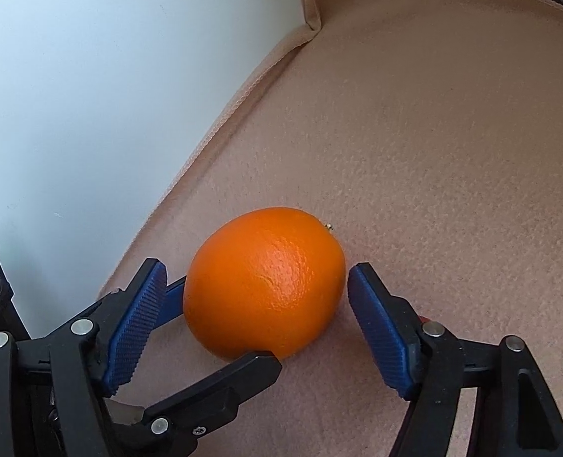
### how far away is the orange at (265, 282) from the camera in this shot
About 111mm from the camera.

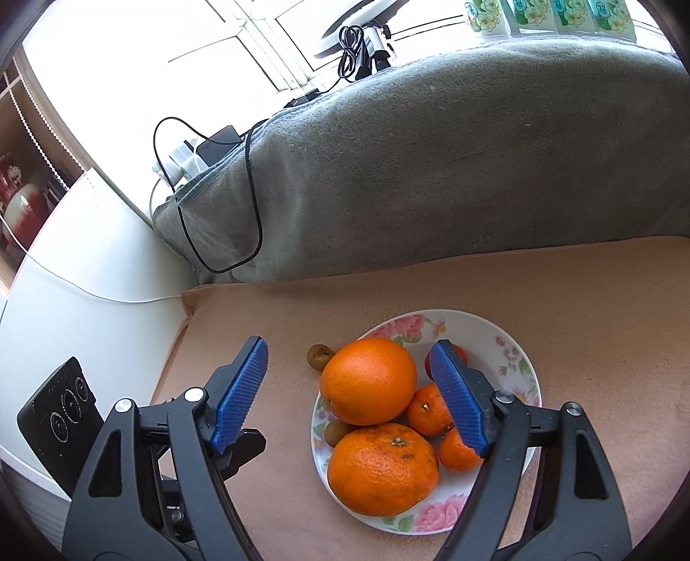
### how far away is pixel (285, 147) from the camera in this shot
About 195mm from the camera.

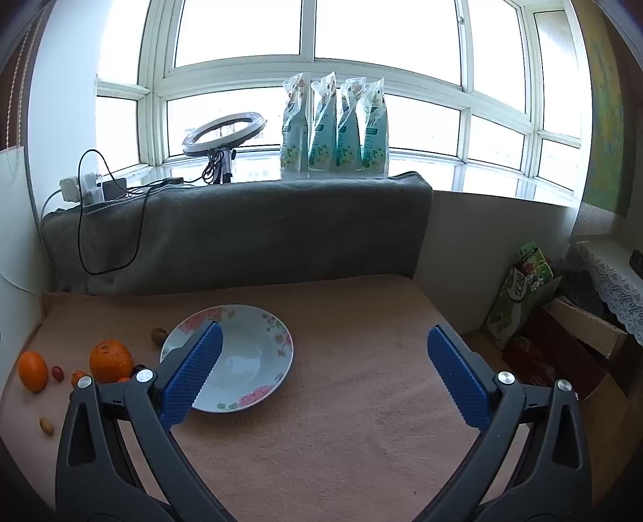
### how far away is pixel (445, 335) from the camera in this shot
About 89mm from the camera.

